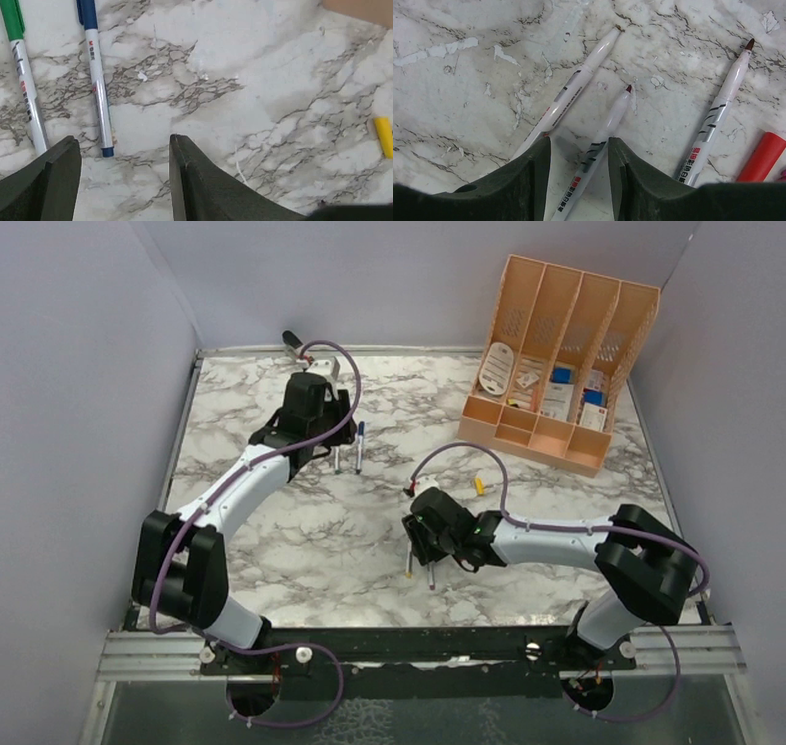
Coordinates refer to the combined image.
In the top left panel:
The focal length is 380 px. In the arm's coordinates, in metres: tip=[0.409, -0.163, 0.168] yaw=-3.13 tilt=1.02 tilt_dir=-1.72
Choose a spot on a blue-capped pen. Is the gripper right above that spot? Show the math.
Blue-capped pen: pixel (93, 63)
Where the gripper would land: (83, 143)
Offset right in the image ≈ 0.006 m
Offset up in the image ≈ 0.062 m
Image right, in the arm's axes = (cos(yaw), sin(yaw)) = (cos(-3.13), sin(-3.13)) = (-1.000, -0.012)
Image up, in the arm's axes = (-sin(yaw), cos(yaw)) = (0.012, -1.000)
Move = offset right × image right + offset up × image up = 0.006 × (-1.000, -0.012) + 0.062 × (0.012, -1.000) = (-0.005, -0.062) m
Goal = tip + move = (0.409, -0.163) + (-0.005, -0.062) = (0.404, -0.225) m
Length of the move = √((-0.005)² + (-0.062)²) = 0.062 m
Lined up (within 0.02 m)? 0.062 ≥ 0.02, so no
